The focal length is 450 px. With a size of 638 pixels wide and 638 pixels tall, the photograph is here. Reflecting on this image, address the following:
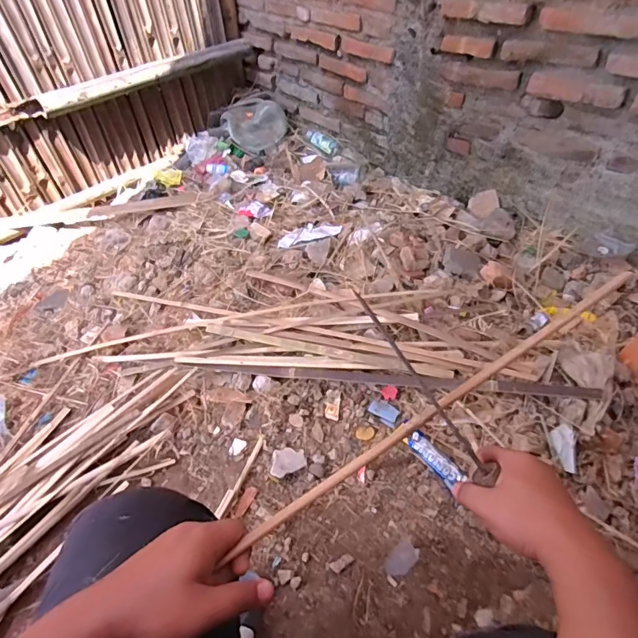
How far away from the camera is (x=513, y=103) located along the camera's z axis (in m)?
1.194

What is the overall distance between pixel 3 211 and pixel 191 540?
1.385 m

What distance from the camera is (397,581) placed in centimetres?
76.3

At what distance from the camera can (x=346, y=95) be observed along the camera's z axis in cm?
150.0

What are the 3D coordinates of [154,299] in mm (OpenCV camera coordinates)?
(-437, -52, 1206)

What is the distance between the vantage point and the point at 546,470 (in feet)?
1.296

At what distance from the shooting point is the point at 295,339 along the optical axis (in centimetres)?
103.0

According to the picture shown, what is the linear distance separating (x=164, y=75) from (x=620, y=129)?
1326mm

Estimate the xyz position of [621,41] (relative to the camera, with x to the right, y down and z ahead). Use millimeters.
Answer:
(658, -604, 987)

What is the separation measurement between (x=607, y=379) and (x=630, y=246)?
48.4 cm

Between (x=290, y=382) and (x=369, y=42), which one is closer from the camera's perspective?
(x=290, y=382)

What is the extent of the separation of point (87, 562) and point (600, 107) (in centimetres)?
131.2

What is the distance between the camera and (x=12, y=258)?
4.388 feet

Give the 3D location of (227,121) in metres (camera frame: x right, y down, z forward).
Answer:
(-0.334, -0.723, 1.663)

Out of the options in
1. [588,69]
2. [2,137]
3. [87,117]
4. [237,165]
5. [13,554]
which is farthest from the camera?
[237,165]

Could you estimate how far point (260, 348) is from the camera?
1051mm

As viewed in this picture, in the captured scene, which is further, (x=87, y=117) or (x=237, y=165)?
(x=237, y=165)

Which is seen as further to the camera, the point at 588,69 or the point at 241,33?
the point at 241,33

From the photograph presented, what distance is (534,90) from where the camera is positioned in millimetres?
1147

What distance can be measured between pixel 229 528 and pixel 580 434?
708mm

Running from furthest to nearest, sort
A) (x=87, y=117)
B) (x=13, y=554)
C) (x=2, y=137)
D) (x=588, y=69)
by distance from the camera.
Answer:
1. (x=87, y=117)
2. (x=2, y=137)
3. (x=588, y=69)
4. (x=13, y=554)

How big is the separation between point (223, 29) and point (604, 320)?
1550 millimetres

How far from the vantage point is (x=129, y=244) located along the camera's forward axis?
136.7cm
